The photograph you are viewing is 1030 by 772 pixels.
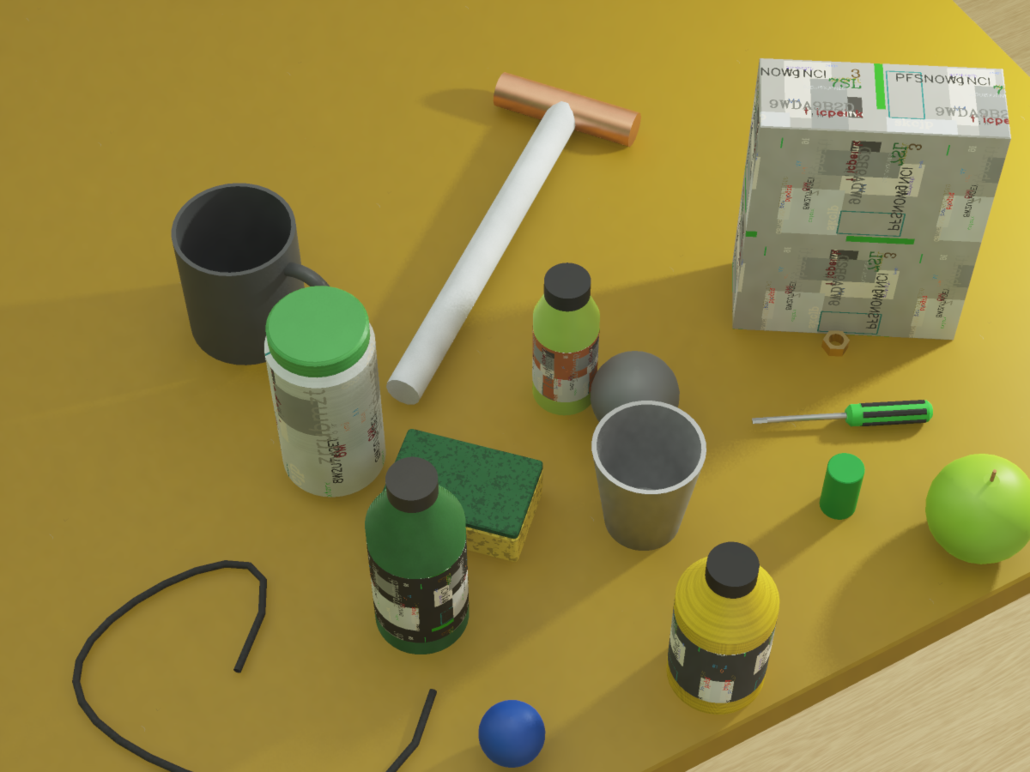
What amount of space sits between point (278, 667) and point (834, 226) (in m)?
0.457

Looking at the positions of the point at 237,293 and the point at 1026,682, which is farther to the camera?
the point at 1026,682

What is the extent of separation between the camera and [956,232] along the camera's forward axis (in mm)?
1275

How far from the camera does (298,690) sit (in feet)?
3.939

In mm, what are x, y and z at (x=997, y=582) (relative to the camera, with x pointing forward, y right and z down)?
(1246, 308, 125)

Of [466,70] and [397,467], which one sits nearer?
[397,467]

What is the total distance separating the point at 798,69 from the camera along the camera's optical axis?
1.240 meters

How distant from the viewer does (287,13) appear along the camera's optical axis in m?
1.566

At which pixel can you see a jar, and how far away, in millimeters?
[325,390], 1187 millimeters

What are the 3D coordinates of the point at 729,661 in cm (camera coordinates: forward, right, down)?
(113.8, 12.5, 16.0)

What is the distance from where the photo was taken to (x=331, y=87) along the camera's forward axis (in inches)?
59.65

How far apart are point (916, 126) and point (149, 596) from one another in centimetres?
56.3

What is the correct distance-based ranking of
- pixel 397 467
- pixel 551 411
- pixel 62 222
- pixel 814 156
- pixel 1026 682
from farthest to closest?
pixel 1026 682
pixel 62 222
pixel 551 411
pixel 814 156
pixel 397 467

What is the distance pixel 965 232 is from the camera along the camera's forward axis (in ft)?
4.180

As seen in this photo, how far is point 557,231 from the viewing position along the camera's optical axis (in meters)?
1.426

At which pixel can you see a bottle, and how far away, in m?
(418,560), 1.130 m

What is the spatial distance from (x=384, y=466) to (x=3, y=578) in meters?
0.255

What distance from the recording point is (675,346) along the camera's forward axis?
4.467ft

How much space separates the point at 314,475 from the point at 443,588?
0.147m
